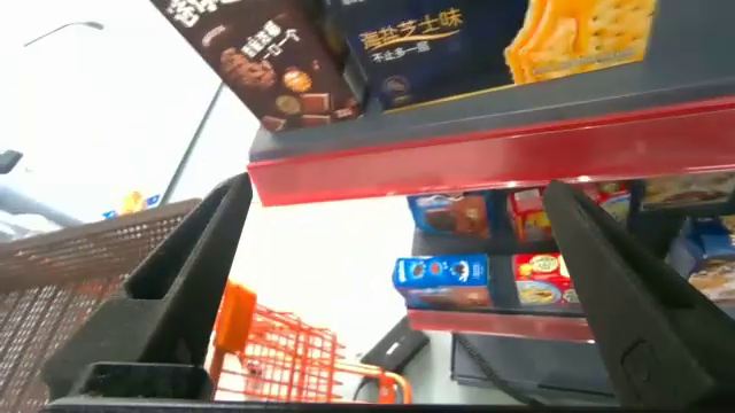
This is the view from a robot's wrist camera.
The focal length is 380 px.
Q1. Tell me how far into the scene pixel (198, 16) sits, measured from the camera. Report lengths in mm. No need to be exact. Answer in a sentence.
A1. The scene depth at pixel (198, 16) is 201 mm.

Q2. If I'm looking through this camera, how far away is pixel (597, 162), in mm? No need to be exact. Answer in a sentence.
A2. From the viewpoint of this photo, pixel (597, 162) is 200 mm away.

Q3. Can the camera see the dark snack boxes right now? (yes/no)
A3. yes

